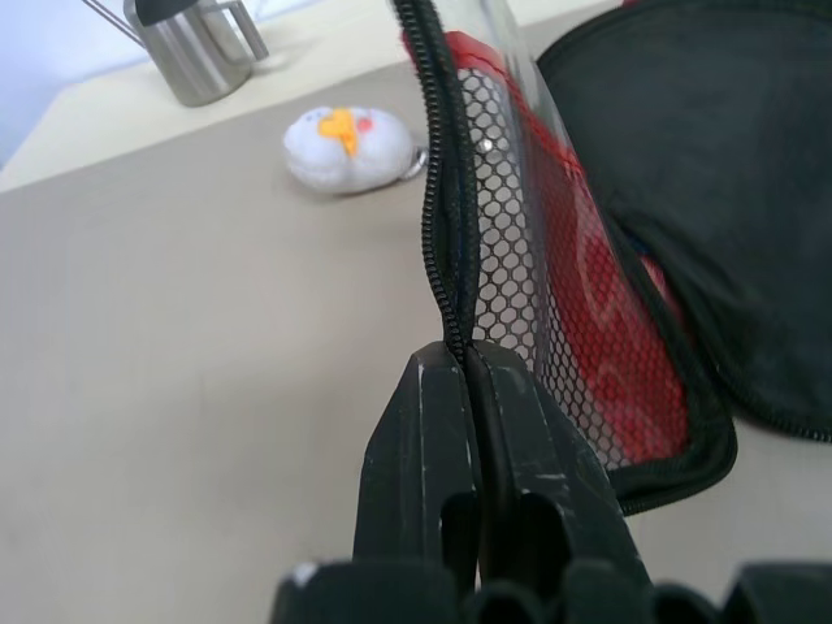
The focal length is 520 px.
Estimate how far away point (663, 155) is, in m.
0.237
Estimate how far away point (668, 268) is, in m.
0.196
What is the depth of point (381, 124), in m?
0.281
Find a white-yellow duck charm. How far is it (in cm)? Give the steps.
Position in the image: (342, 150)
Edge pixels: (354, 108), (354, 193)
Size in pixels = 193 − 108 = 85 px
Actual size ≈ 4.7 cm
Distance from the camera = focal length × actual size ÷ size in pixels = 520 × 4.7 ÷ 85 = 28.8 cm
